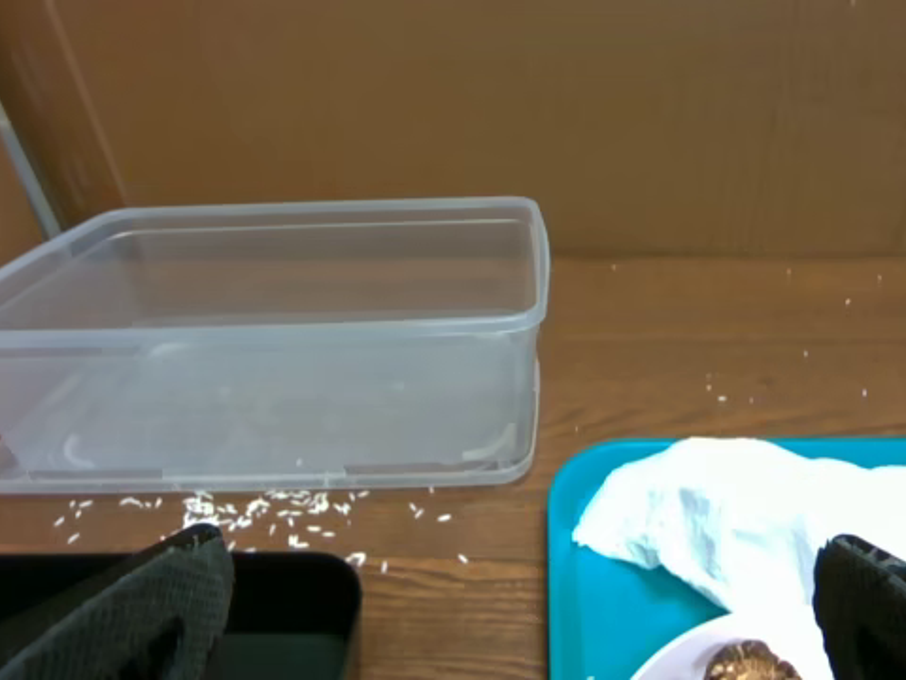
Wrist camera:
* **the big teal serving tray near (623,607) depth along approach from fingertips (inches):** 4.7
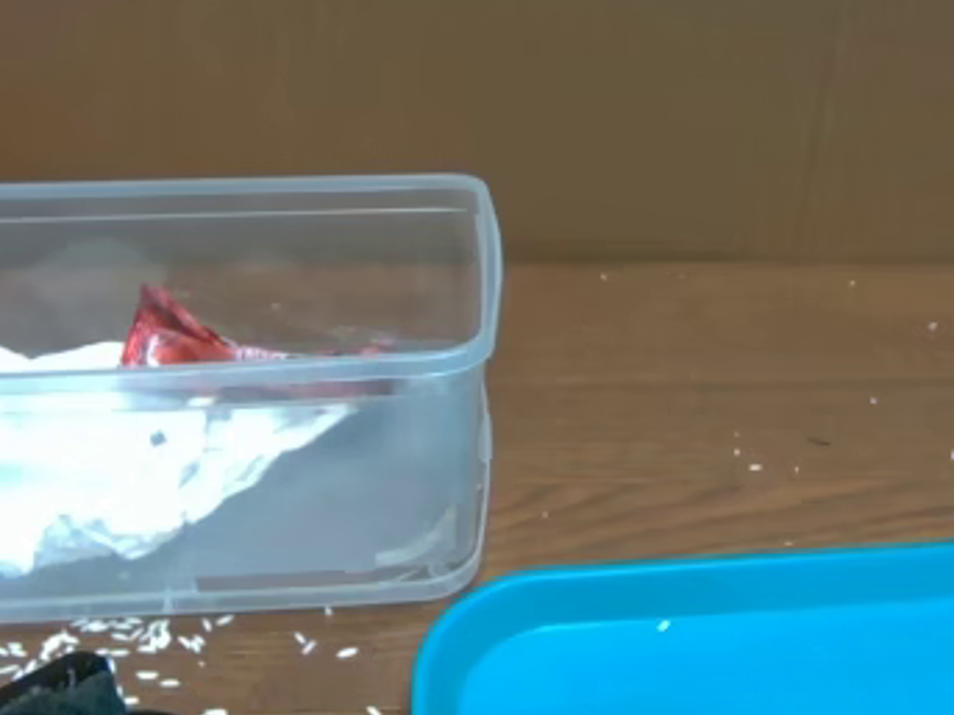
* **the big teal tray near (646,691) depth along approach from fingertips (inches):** 6.0
